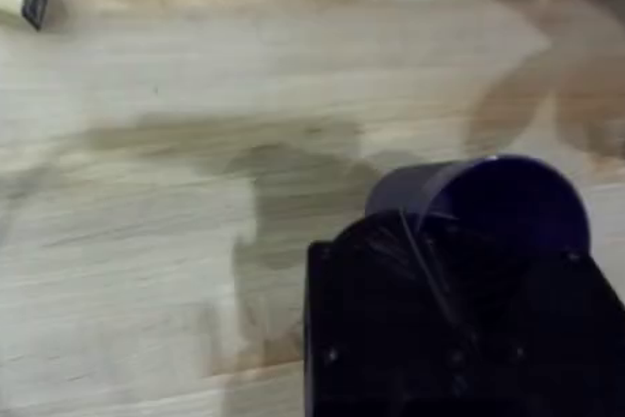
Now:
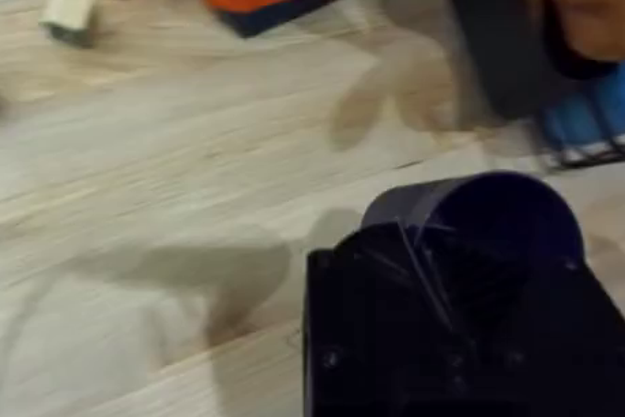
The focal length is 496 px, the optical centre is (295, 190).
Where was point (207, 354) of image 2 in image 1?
[261, 372]
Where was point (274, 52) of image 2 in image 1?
[420, 5]
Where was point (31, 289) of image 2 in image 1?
[71, 255]
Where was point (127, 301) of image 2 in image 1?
[180, 292]
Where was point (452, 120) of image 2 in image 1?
[622, 143]
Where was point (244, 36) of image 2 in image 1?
out of view
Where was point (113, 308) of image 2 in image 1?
[163, 297]
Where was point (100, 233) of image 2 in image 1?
[161, 203]
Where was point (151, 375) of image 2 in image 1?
[193, 383]
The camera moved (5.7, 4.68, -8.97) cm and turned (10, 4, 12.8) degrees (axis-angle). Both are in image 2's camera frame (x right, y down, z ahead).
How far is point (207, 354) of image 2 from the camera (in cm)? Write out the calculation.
Match in image 1: (261, 372)
Lens distortion: small
Corrected for the turn = (261, 372) rotated by (-10, -4, -12.8) degrees = (277, 486)
Parallax in y = 486 − 354 = 132 px
Pixels from centre = 486 − 190 = 296 px
Depth = (focal length × move down − pixels from centre × move ahead) ÷ parallax = (496 × 4.68 − 296 × (-8.97)) ÷ 132 = (2321.28 − (-2655.12)) ÷ 132 = 4976.4 ÷ 132 = 37.7 cm
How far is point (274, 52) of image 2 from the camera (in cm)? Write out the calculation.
Match in image 1: (420, 5)
Lens distortion: small
Corrected for the turn = (420, 5) rotated by (-10, -4, -12.8) degrees = (347, 82)
Parallax in x = 347 − 274 = 73 px
Pixels from centre = 347 − 295 = 52 px
Depth = (focal length × move right − pixels from centre × move ahead) ÷ parallax = (496 × 5.7 − 52 × (-8.97)) ÷ 73 = (2827.2 − (-466.44)) ÷ 73 = 3293.64 ÷ 73 = 45.1 cm
